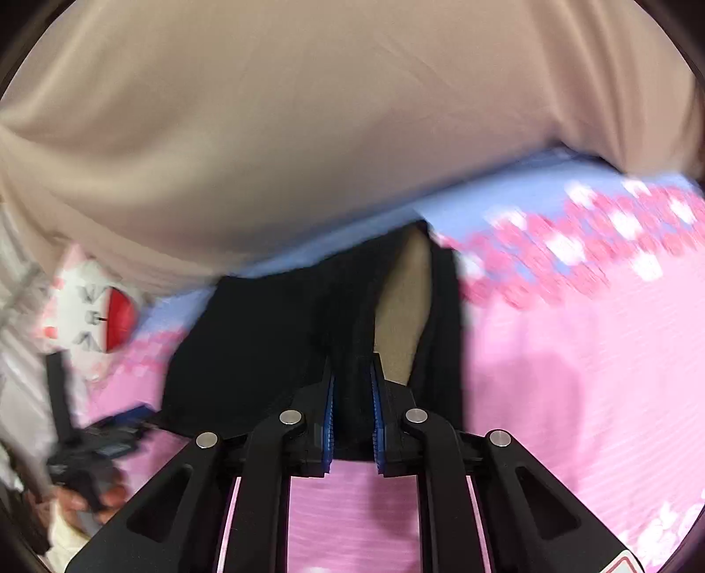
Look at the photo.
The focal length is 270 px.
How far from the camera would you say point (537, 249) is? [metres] 0.188 metres.
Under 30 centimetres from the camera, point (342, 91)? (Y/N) Y.
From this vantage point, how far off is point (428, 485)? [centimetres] 4.8 centimetres.
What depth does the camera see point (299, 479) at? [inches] 6.0 inches.
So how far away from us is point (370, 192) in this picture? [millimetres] 296 millimetres.
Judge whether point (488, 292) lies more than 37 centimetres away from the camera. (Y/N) N.
